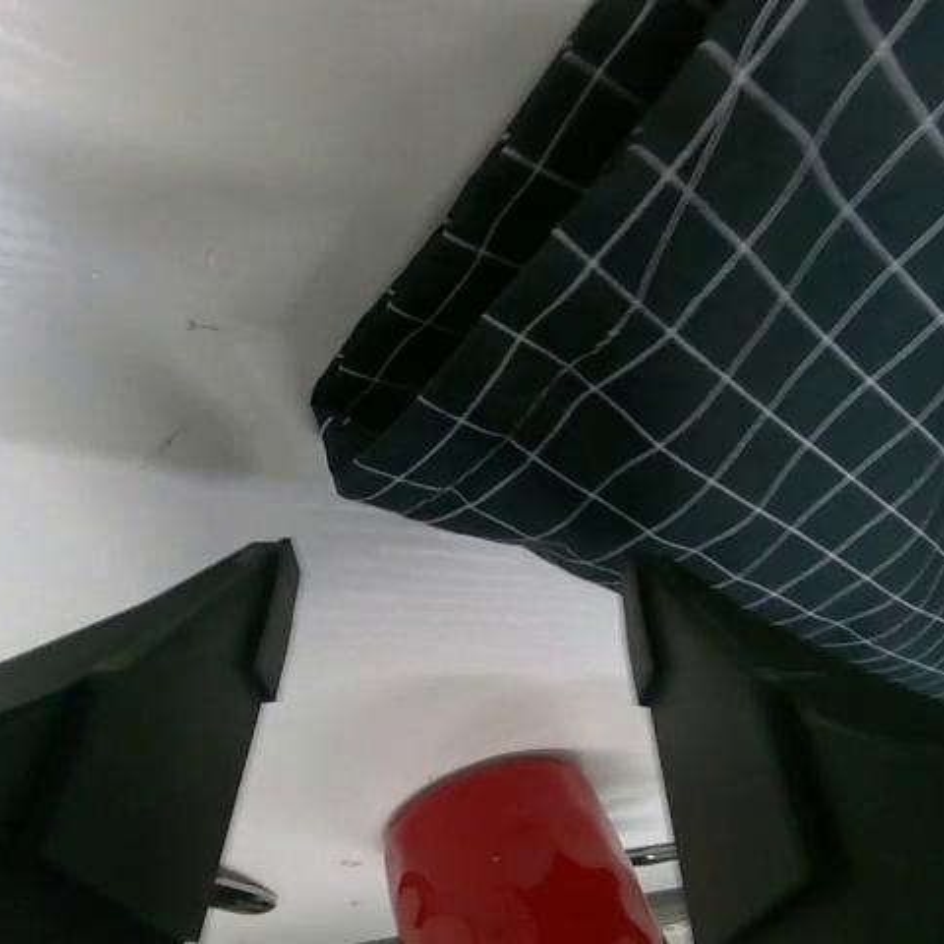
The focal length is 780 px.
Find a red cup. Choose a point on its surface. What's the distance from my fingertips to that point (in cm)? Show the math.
Where the fingertips would meet: pixel (454, 565), depth ≈ 14.9 cm
Red cup: pixel (506, 854), depth ≈ 24.5 cm
Ahead = object depth - fingertip depth = 24.5 - 14.9 = 9.6 cm
Right of the fingertips ≈ 1.3 cm
Down from the fingertips ≈ 10.3 cm
Total distance = sqrt(ahead^2 + right^2 + down^2) = sqrt(9.6^2 + 1.3^2 + 10.3^2) = 14.1 cm
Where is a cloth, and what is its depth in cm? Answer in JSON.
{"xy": [758, 315], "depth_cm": 15.3}
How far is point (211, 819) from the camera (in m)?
0.117
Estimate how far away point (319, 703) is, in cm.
21.8
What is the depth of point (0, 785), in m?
0.067
